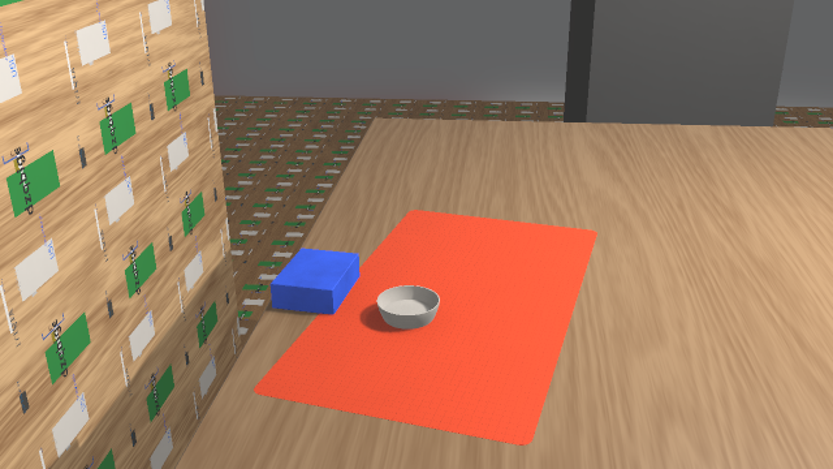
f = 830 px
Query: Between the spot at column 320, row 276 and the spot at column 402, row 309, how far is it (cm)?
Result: 10 cm
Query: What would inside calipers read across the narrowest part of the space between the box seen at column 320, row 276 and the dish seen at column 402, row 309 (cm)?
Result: 5 cm
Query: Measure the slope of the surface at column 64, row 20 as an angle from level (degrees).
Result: 90°
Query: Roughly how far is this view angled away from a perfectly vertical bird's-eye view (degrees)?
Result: 66°
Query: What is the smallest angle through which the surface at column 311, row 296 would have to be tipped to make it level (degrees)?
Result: 90°
